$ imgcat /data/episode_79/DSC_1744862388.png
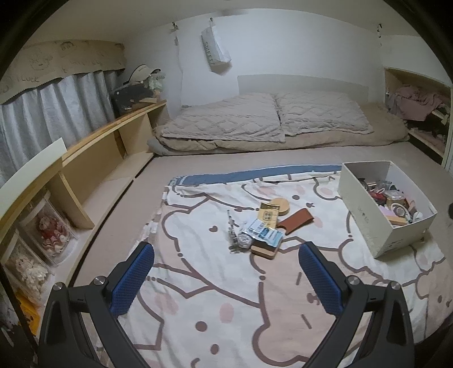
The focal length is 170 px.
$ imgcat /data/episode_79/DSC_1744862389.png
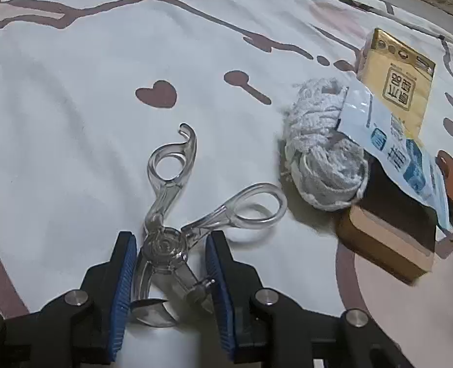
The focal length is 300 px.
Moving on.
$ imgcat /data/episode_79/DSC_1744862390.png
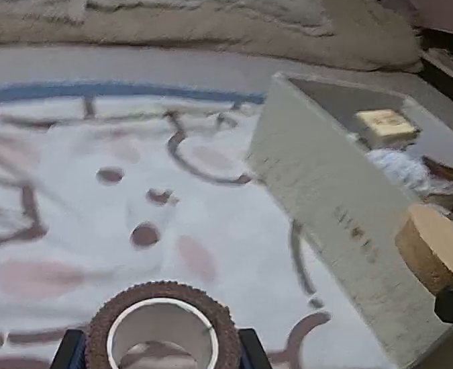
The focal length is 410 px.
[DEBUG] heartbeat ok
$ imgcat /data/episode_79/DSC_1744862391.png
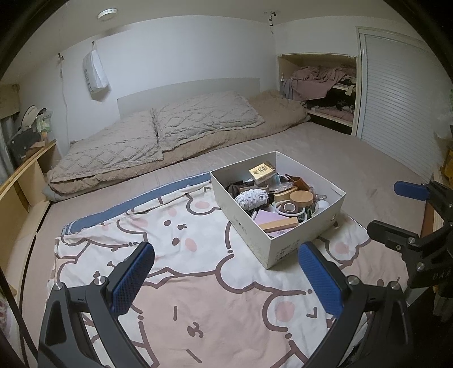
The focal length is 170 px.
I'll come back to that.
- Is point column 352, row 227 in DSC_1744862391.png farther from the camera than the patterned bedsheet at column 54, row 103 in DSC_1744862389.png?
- Yes
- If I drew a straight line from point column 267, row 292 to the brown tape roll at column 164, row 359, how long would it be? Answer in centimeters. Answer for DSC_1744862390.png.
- Approximately 11.1 cm
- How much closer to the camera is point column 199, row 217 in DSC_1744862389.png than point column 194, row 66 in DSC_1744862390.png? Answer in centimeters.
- 62.1 cm
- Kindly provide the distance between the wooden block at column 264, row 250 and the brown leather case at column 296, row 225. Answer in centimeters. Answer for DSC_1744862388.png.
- Approximately 12.1 cm
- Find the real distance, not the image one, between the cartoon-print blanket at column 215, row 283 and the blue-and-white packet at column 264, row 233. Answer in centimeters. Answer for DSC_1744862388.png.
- Approximately 16.9 cm
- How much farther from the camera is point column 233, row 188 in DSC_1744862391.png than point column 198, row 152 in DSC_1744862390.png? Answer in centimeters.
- 7.3 cm
